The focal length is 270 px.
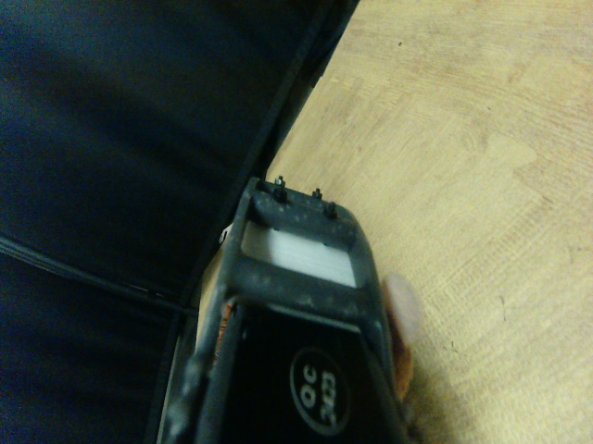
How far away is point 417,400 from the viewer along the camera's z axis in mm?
172

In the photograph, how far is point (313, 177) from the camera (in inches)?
13.74

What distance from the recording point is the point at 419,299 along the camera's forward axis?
193mm
